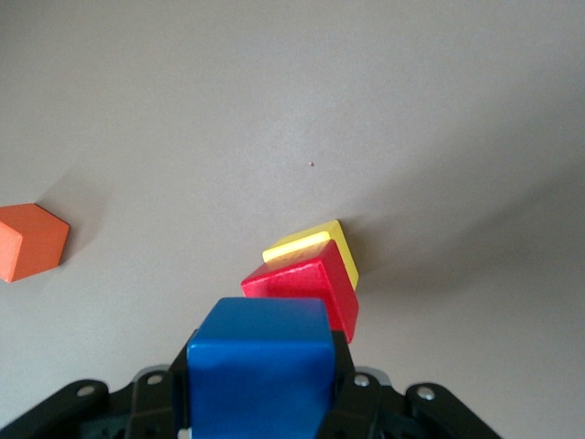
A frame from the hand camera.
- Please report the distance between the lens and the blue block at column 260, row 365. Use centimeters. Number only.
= 12.2
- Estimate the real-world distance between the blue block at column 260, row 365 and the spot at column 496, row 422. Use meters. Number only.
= 0.246
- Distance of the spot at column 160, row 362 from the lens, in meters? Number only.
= 0.341
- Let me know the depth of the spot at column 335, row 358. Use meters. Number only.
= 0.123
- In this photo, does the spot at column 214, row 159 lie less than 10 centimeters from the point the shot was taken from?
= No.
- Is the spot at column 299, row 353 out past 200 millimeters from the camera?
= No.
